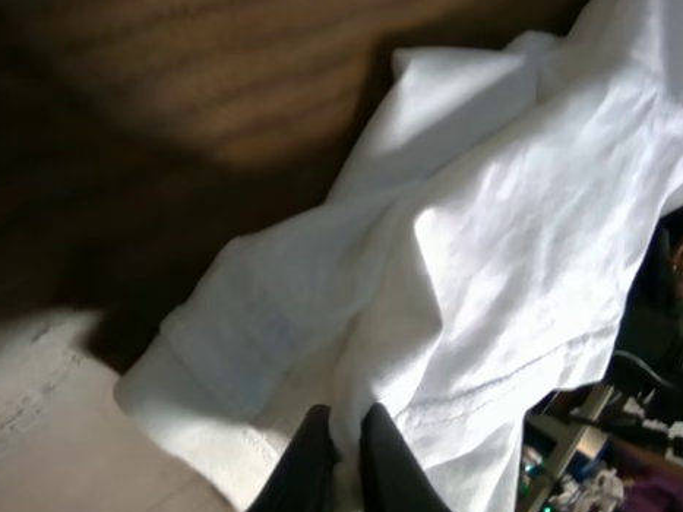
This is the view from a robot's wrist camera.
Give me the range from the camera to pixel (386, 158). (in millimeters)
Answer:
125 millimeters.
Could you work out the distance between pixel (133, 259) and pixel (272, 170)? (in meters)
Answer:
0.037 meters.
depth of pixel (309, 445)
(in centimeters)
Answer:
7.4 centimeters.
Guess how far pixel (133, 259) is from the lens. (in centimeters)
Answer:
9.3 centimeters.
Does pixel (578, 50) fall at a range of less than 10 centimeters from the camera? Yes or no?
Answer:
No.
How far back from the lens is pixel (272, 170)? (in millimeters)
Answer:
110 millimeters.
